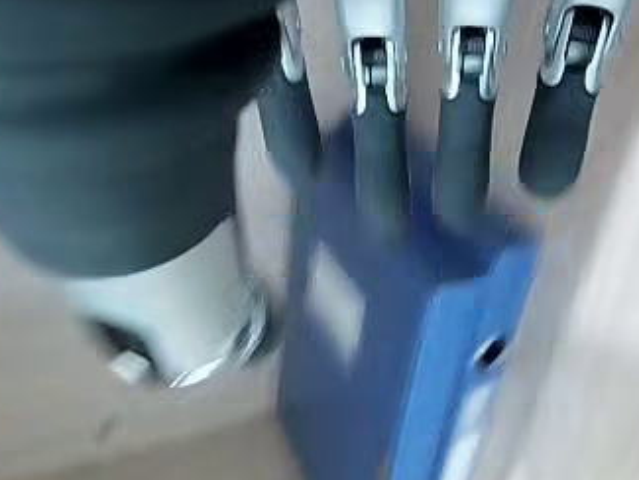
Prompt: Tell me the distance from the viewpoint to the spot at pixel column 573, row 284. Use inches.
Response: Approximately 13.9 inches.

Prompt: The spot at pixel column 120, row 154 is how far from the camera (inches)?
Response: Its depth is about 2.9 inches.

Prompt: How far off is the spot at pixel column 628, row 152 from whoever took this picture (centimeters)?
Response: It's about 30.5 centimeters away.

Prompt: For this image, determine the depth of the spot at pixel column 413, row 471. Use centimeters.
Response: It's 43.9 centimeters away.

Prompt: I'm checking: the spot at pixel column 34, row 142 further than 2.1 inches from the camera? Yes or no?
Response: yes

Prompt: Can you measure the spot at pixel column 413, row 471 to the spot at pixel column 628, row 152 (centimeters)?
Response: That's roughly 26.2 centimeters.

